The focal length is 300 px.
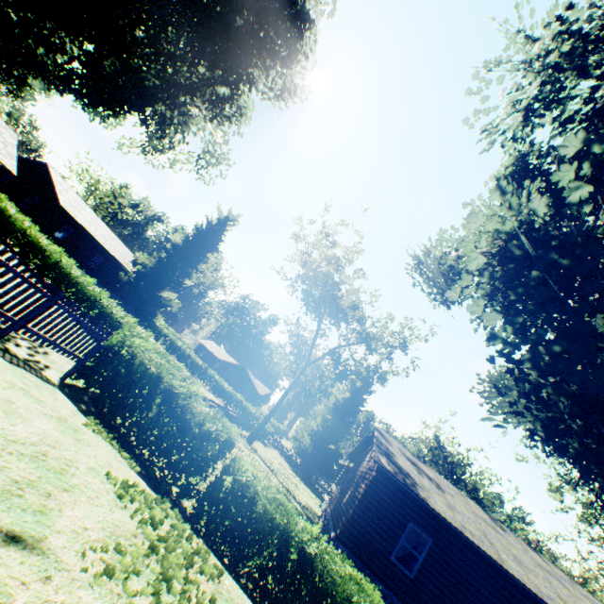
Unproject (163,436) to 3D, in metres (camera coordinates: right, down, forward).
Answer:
(-3.49, 3.40, 7.62)

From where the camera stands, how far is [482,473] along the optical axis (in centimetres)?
4522

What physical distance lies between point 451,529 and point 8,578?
51.3 feet

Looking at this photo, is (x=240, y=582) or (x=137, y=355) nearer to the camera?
(x=240, y=582)

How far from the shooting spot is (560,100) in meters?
9.30

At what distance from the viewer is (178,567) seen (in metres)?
3.00

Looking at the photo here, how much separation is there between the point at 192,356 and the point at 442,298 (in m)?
36.4

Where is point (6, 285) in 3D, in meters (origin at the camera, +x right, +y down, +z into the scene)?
(-6.12, -0.34, 6.24)

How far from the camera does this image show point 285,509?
22.3ft

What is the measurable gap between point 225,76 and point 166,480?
17.2m

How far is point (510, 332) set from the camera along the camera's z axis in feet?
28.8

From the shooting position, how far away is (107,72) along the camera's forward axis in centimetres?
1855

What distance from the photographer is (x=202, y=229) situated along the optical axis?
4109 centimetres

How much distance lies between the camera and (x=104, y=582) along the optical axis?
212 cm

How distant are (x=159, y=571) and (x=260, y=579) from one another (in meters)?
4.58

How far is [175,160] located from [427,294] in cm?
1948

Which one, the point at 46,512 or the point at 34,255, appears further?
the point at 34,255

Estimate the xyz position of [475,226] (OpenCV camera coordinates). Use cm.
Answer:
(482, -212, 841)

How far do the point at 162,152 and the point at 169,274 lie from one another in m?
19.0

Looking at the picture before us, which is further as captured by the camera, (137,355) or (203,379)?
(203,379)

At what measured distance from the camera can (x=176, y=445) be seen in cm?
750

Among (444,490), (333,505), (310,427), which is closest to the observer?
(444,490)

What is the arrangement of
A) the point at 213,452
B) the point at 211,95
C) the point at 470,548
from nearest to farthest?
1. the point at 213,452
2. the point at 470,548
3. the point at 211,95
